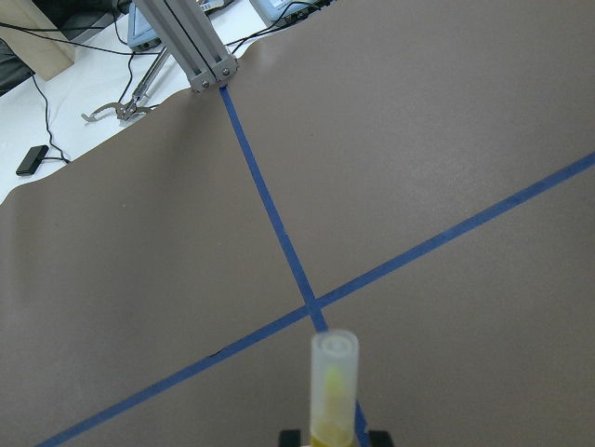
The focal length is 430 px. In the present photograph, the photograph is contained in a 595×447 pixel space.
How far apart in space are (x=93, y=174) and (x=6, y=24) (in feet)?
2.220

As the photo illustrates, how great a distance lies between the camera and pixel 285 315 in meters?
0.367

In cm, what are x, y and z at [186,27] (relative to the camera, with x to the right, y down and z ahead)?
(-13.7, -23.9, 52.8)

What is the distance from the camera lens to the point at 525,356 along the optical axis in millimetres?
283

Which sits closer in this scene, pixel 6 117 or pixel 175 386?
pixel 175 386

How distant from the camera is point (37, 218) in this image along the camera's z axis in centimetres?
59.3

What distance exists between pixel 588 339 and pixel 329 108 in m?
0.327

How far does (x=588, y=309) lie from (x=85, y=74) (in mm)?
1118

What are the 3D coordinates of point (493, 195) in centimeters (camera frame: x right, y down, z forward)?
(16.0, -2.2, 35.1)

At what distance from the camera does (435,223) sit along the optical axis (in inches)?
14.08

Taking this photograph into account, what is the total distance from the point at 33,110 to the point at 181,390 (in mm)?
968

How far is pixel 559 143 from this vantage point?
352 millimetres

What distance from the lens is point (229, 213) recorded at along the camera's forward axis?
45.5cm

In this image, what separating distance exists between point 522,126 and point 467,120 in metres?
0.047

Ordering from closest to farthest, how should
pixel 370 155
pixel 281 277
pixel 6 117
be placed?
pixel 281 277
pixel 370 155
pixel 6 117

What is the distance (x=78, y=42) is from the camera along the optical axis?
114.5cm

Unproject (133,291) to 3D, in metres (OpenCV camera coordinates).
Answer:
(-0.173, 0.072, 0.450)

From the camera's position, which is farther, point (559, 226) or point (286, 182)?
point (286, 182)

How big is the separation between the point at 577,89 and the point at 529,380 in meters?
0.256

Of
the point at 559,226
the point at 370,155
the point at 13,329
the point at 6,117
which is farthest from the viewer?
the point at 6,117

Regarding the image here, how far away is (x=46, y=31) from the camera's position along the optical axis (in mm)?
1044

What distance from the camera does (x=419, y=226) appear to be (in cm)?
36.2
